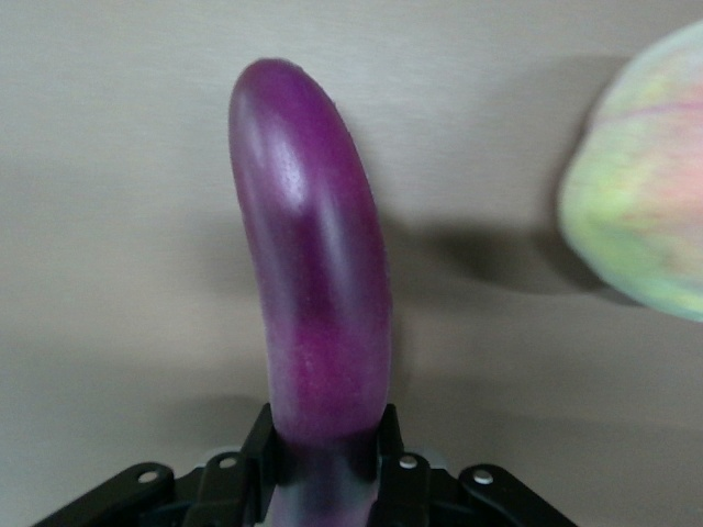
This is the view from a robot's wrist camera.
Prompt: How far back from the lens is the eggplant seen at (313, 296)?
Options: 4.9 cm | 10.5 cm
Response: 10.5 cm

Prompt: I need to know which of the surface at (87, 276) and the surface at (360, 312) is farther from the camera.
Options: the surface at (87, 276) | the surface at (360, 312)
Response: the surface at (87, 276)

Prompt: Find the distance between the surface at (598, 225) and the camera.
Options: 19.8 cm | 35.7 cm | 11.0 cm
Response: 11.0 cm

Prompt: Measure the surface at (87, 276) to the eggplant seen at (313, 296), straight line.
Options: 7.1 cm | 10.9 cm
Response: 10.9 cm

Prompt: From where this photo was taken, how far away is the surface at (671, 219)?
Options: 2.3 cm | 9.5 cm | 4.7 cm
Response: 9.5 cm

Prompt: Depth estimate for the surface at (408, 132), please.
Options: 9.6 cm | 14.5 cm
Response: 14.5 cm

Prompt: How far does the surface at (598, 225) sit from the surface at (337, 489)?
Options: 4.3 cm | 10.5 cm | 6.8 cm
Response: 10.5 cm

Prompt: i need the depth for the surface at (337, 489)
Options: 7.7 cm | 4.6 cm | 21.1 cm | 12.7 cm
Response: 12.7 cm

